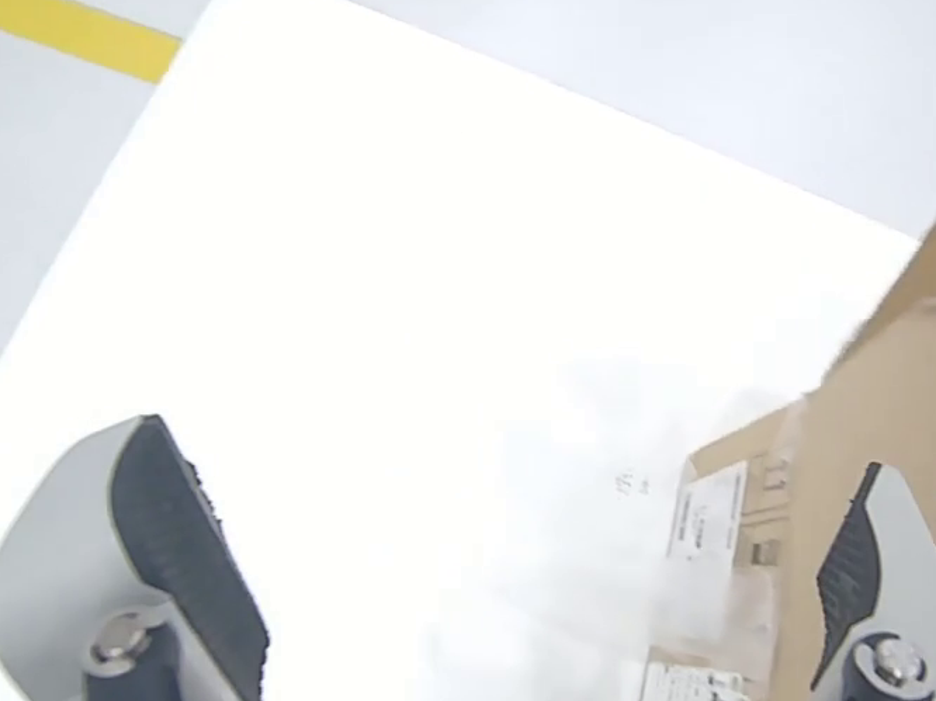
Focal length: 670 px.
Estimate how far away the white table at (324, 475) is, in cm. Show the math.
Physical size: about 45.0 cm
Endpoints: (16, 333), (645, 623)
Apparent size = sqrt((645 - 16)^2 + (623 - 333)^2) = 693 px
Depth = focal length * physical size / apparent size = 670 * 45.0 / 693 = 43.5 cm
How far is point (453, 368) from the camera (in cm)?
46.0
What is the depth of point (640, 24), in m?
1.304
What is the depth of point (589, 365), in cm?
47.7
